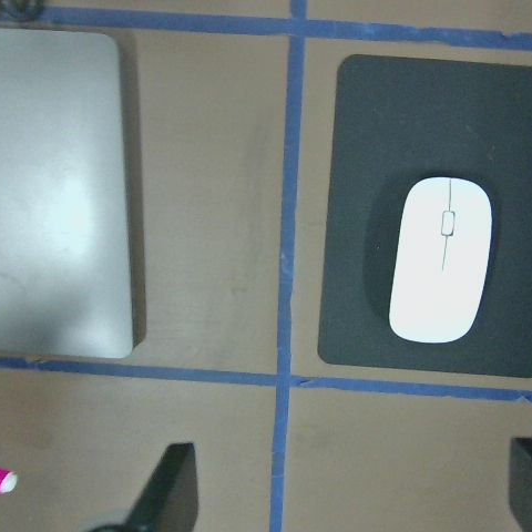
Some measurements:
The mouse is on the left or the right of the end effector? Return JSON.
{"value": "right"}
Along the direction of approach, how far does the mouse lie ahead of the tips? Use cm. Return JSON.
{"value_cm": 17.0}
